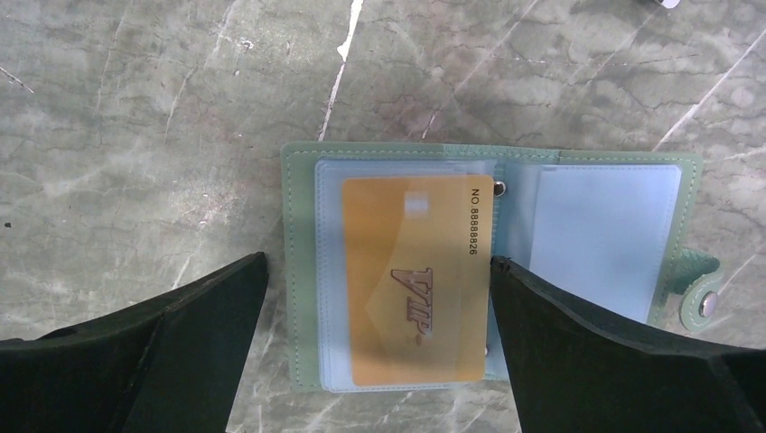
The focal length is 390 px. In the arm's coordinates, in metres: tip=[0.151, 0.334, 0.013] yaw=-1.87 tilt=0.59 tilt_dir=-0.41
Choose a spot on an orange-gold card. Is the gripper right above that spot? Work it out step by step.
Orange-gold card: at (415, 218)
Where the gripper would land: (375, 263)
Error right in the image ≈ 0.014 m
Error up in the image ≈ 0.020 m
Image right, in the arm's axes = (cos(yaw), sin(yaw)) = (cos(-1.87), sin(-1.87)) = (-0.295, -0.956)
Image up, in the arm's axes = (-sin(yaw), cos(yaw)) = (0.956, -0.295)
Move = error right × image right + error up × image up = 0.014 × (-0.295, -0.956) + 0.020 × (0.956, -0.295) = (0.015, -0.019) m
Target = tip + move = (0.151, 0.334) + (0.015, -0.019) = (0.166, 0.315) m
Distance to move = √(0.015² + (-0.019)²) = 0.024 m
Lined up (within 0.02 m)? 0.024 ≥ 0.02, so no
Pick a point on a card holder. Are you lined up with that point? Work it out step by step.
Card holder: at (592, 211)
Where the gripper would land: (375, 263)
Error right in the image ≈ 0.083 m
Error up in the image ≈ 0.019 m
Image right, in the arm's axes = (cos(yaw), sin(yaw)) = (cos(-1.87), sin(-1.87)) = (-0.295, -0.956)
Image up, in the arm's axes = (-sin(yaw), cos(yaw)) = (0.956, -0.295)
Move = error right × image right + error up × image up = 0.083 × (-0.295, -0.956) + 0.019 × (0.956, -0.295) = (-0.006, -0.085) m
Target = tip + move = (0.151, 0.334) + (-0.006, -0.085) = (0.145, 0.249) m
Distance to move = √((-0.006)² + (-0.085)²) = 0.085 m
Lined up (within 0.02 m)? 0.085 ≥ 0.02, so no
